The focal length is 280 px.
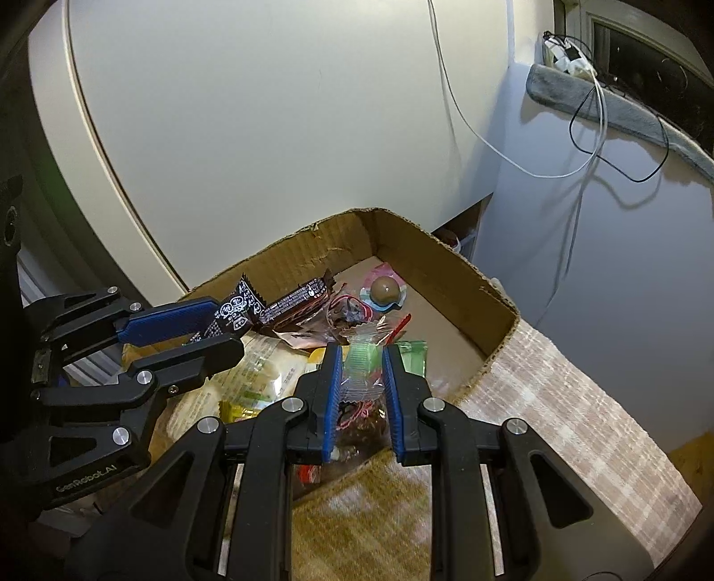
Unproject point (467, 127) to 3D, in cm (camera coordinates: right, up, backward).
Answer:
(18.4, 26.3, -38.6)

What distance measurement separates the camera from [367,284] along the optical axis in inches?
9.97

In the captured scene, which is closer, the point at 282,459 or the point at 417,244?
the point at 282,459

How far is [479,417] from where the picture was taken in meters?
0.167

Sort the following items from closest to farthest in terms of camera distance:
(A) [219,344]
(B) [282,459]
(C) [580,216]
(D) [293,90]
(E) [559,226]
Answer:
(B) [282,459]
(A) [219,344]
(D) [293,90]
(C) [580,216]
(E) [559,226]

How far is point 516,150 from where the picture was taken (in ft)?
1.530

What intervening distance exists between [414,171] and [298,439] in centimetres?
38.7

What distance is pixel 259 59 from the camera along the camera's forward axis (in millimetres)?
169

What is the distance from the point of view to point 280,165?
25.1 centimetres

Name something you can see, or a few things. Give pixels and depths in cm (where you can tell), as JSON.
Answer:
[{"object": "black packet", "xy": [243, 308], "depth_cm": 12.5}, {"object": "pale green packet", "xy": [412, 355]}, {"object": "pastel wrapper", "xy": [384, 289], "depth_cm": 22.7}, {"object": "clear plastic packet", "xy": [364, 357]}, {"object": "box", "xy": [451, 264], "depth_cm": 19.3}]

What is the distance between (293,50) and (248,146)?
0.104 metres

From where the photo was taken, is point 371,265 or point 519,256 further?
point 519,256

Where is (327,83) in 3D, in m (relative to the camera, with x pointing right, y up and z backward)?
(-0.031, 0.200, -0.223)

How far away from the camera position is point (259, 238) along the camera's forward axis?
0.285 metres

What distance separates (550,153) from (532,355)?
447 mm

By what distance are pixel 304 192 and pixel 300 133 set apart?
6.8 cm

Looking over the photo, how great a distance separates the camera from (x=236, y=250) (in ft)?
0.894

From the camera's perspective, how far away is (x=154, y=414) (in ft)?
0.232
